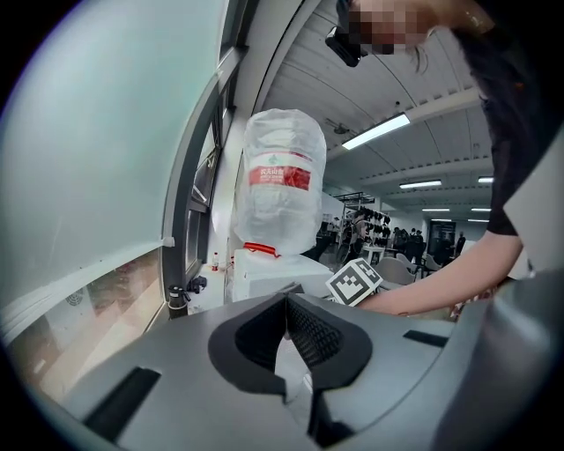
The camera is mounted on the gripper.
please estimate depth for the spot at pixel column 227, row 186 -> ~61.8in.
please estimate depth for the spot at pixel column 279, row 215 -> ~13.5in.
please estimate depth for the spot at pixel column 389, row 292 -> ~7.9in.
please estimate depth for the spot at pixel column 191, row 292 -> ~33.8in.
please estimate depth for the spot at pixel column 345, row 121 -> ~70.9in.
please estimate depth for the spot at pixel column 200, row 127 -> ~24.3in.
